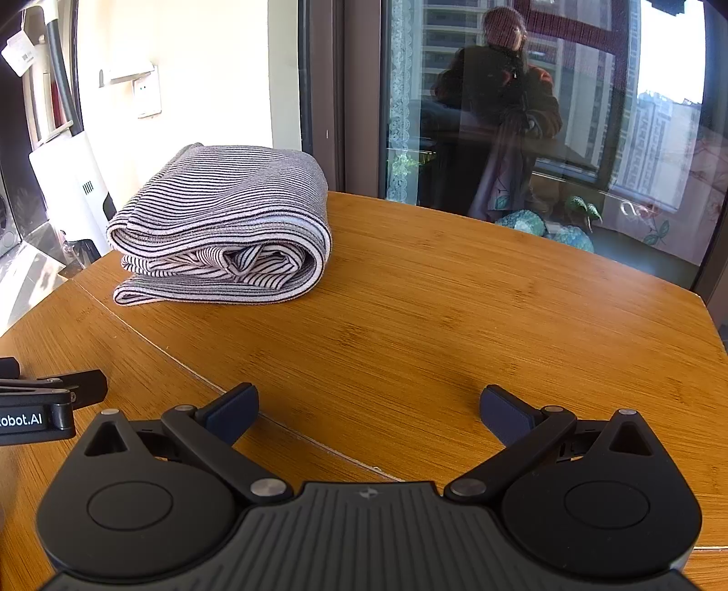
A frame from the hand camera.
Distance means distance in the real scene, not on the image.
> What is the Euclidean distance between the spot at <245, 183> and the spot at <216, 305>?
I get 8.7 cm.
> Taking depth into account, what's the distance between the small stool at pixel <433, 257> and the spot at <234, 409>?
I can't find the small stool in this picture.
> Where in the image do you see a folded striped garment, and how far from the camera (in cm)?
<228, 227>, 18.8 cm
